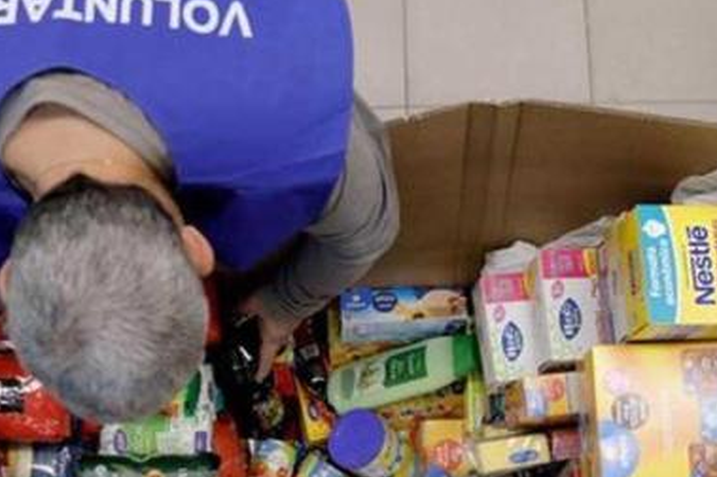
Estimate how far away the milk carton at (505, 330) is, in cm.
165.4
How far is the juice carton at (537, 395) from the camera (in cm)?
154.2
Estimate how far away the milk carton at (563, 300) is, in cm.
159.2
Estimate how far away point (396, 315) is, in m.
1.769
